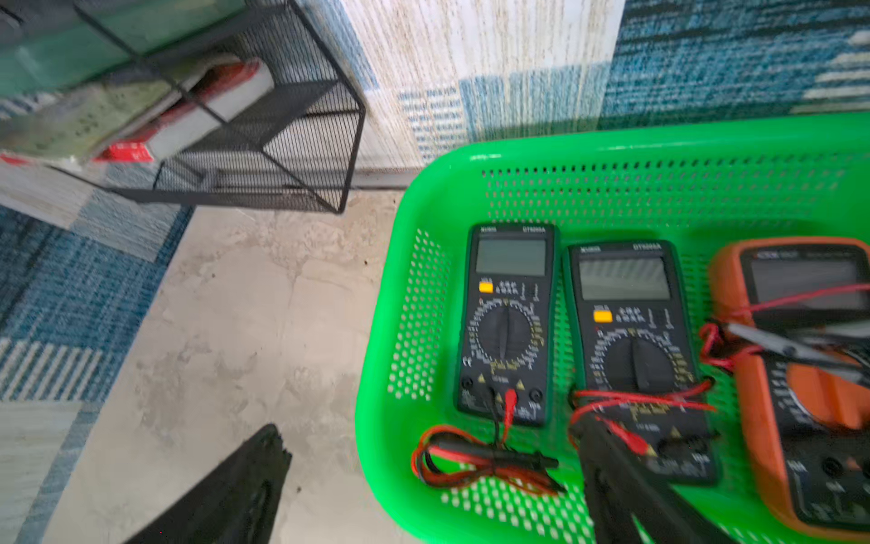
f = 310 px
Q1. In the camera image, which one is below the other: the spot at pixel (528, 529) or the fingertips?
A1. The spot at pixel (528, 529).

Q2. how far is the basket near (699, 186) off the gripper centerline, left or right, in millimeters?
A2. 206mm right.

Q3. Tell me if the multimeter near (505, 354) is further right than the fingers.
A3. yes

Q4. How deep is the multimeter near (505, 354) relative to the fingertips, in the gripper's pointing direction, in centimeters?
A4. 14cm forward.

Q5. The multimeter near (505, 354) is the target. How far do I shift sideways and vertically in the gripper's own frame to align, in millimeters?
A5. 64mm right and 88mm down.

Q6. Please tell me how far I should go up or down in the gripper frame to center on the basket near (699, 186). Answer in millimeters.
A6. 37mm up.

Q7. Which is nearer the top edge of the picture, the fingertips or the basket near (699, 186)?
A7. The basket near (699, 186).

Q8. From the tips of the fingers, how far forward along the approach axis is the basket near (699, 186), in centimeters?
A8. About 18cm.

